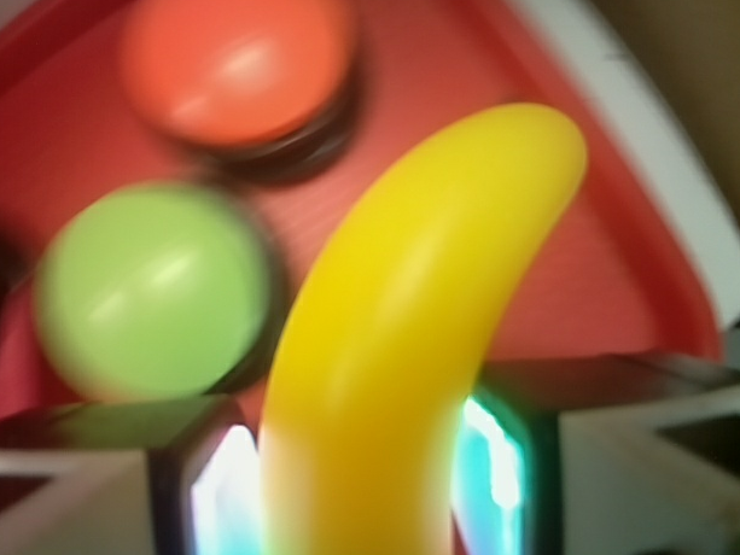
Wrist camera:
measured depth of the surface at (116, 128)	6.0 inches
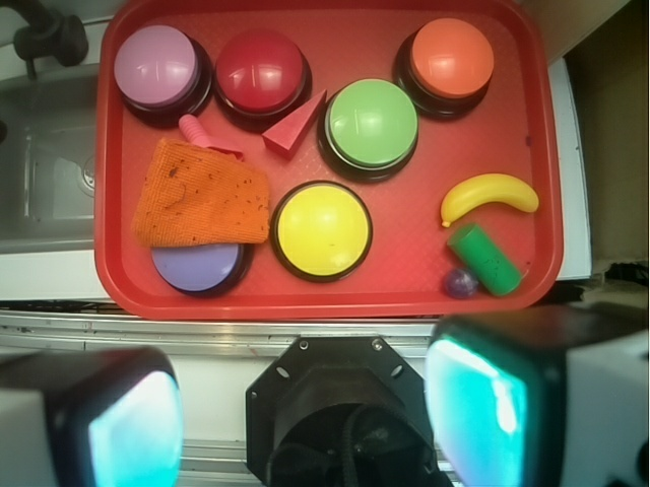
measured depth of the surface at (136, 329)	11.2 inches
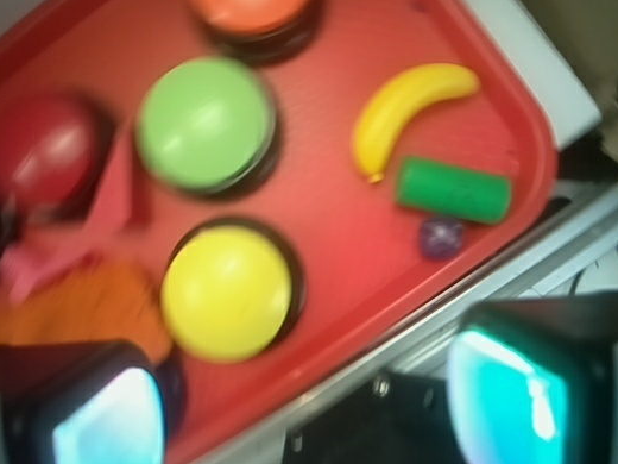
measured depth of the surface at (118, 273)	9.0 inches
